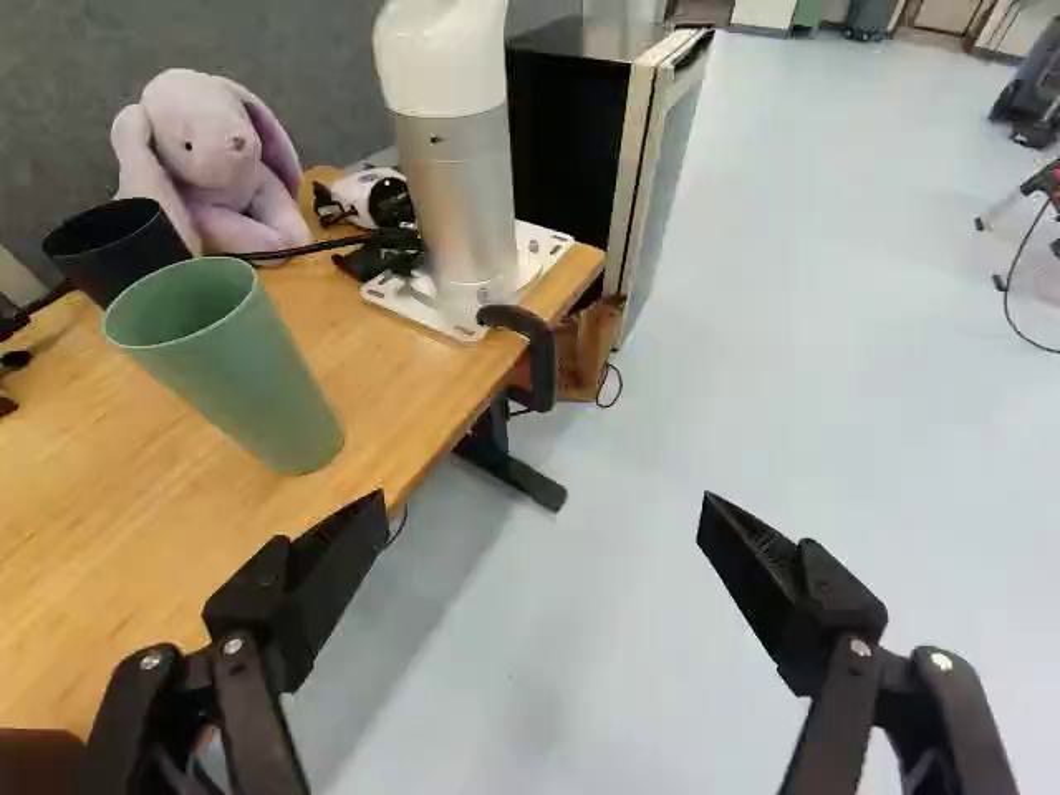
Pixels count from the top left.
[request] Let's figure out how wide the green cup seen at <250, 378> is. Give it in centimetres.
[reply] 8.4cm.
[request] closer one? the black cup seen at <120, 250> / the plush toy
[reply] The black cup.
